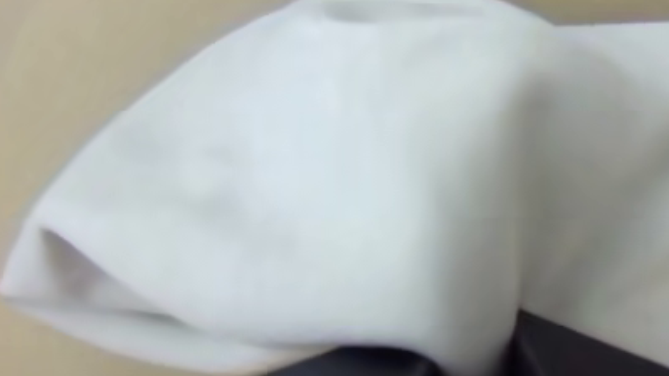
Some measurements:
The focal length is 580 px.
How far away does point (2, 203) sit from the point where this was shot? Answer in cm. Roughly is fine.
40
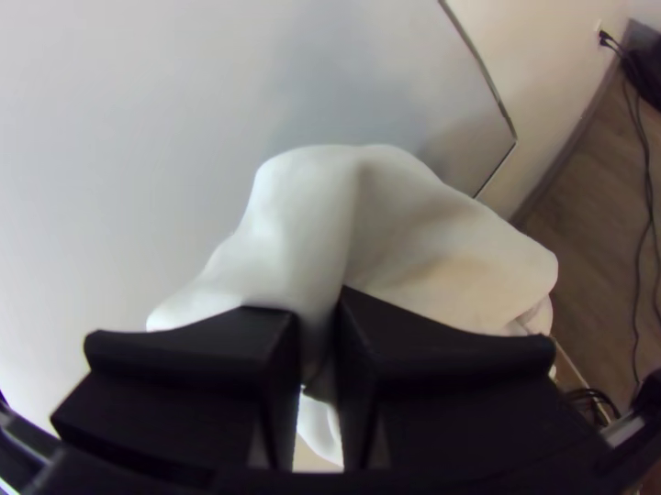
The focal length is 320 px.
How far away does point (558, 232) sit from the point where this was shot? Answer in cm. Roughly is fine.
91
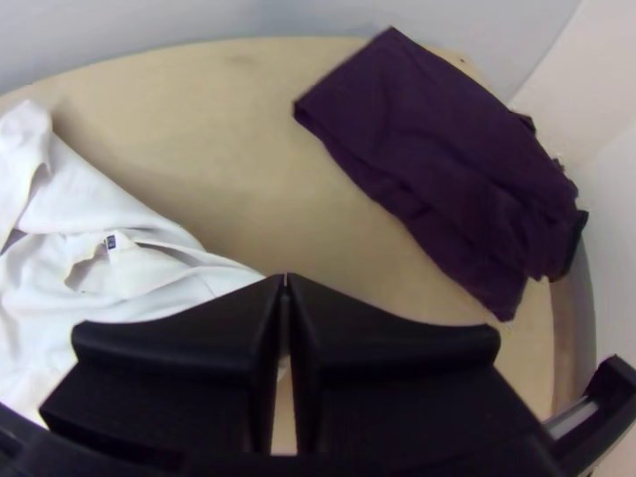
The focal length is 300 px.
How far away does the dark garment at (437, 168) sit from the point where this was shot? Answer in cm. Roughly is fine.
22
